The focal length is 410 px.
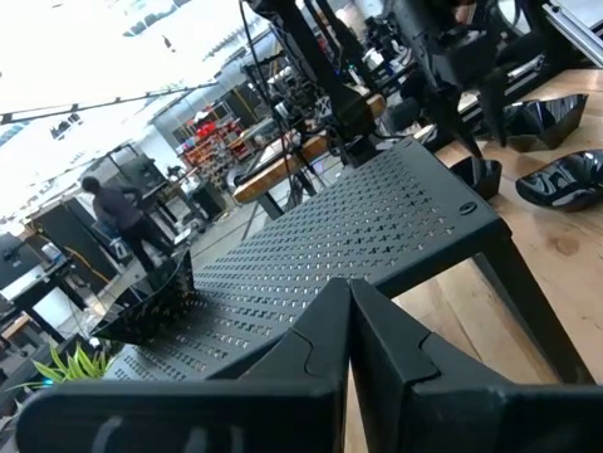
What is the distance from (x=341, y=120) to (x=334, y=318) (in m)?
0.629

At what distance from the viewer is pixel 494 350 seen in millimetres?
300

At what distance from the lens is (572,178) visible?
1.210ft

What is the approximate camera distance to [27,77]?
392.9cm

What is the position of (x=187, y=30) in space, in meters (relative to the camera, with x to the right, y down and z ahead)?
(-1.163, -2.003, 4.218)

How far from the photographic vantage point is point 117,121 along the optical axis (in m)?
4.385

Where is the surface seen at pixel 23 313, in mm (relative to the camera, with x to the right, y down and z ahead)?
(-2170, 682, 3228)

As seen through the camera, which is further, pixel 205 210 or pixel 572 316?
pixel 205 210

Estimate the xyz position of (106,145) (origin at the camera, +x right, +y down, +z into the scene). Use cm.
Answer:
(-204.9, -85.1, 434.8)

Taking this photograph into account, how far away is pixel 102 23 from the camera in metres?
4.028

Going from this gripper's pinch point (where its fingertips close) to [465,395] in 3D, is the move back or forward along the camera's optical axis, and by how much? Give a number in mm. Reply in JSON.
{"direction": "back", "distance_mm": 65}

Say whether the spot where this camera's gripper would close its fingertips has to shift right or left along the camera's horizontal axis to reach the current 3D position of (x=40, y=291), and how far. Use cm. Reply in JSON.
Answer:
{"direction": "left", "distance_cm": 210.7}

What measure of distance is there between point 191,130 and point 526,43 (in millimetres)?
4441

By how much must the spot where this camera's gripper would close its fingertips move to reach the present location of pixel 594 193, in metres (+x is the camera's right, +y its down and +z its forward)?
(0.242, -0.049, 0.234)

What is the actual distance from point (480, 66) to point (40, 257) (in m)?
3.990

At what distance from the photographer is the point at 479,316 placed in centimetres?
33.9

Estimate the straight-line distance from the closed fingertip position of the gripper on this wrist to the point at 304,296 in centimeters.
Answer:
14.7

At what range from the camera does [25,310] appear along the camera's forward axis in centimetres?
318.5

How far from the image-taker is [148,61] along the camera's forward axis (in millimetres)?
4236

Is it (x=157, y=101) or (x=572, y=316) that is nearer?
(x=572, y=316)

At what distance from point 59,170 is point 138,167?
0.749 m

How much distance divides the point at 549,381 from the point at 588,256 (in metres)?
0.126

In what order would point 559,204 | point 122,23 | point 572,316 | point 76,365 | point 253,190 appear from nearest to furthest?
point 572,316 → point 559,204 → point 76,365 → point 253,190 → point 122,23

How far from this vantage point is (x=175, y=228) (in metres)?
4.415

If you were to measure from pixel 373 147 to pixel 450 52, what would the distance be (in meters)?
0.314

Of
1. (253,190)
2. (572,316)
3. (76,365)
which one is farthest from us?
(253,190)
